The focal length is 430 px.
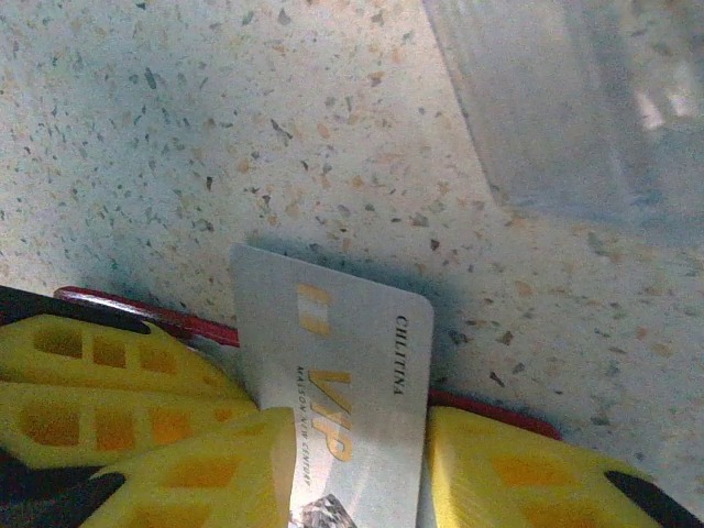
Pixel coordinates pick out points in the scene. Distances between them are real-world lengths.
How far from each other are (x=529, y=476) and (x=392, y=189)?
0.058 meters

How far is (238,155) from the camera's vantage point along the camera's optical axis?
103 mm

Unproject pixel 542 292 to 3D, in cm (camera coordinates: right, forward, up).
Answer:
(3.6, 8.2, -0.5)

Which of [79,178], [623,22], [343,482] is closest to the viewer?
[623,22]

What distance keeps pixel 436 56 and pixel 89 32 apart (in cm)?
9.3

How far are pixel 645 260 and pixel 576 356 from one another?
22 millimetres

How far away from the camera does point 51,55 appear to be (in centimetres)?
12.0

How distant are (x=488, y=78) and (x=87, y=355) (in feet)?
0.334

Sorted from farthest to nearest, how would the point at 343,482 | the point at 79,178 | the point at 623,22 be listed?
the point at 79,178 > the point at 343,482 > the point at 623,22

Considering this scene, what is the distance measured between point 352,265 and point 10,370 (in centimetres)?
7.2

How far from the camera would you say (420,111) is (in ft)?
0.267

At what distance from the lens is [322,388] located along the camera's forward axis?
0.100 metres

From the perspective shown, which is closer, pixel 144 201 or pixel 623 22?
pixel 623 22

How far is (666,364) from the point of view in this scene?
0.077 meters

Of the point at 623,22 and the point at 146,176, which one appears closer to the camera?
the point at 623,22

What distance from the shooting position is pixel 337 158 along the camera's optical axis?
92 mm

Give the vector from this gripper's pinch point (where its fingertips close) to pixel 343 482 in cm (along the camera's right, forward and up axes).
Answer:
(-0.4, 1.4, -1.9)

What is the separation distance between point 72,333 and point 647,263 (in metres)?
0.121

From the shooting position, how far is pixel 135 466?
2.58 inches

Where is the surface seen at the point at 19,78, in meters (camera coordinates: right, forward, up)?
(-0.101, 0.129, 0.057)

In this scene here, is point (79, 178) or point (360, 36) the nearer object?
point (360, 36)

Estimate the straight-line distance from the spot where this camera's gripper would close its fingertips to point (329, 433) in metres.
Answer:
0.014

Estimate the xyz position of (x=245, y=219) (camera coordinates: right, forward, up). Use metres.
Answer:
(-0.027, 0.108, 0.012)

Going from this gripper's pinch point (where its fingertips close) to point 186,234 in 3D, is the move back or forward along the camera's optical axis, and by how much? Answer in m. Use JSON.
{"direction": "forward", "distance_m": 0.026}

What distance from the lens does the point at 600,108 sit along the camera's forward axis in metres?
0.069

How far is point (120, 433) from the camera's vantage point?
0.086 metres

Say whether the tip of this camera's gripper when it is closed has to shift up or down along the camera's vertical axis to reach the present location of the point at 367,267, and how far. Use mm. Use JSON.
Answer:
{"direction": "up", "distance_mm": 35}
